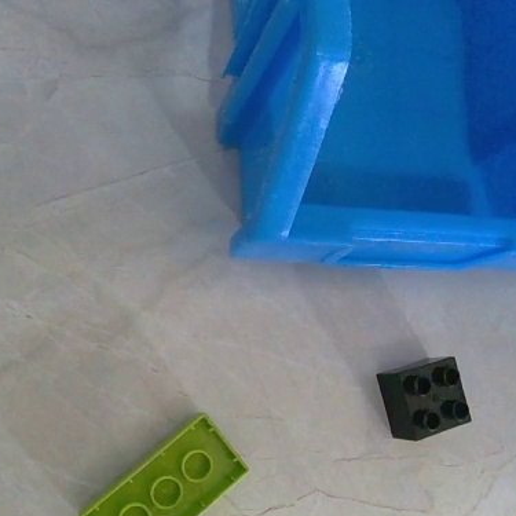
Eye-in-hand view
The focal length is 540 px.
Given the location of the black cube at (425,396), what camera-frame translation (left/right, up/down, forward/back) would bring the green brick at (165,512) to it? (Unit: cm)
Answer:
11.5cm to the right, then 4.3cm up, then 2.9cm forward.
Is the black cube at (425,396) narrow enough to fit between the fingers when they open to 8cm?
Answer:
Yes.
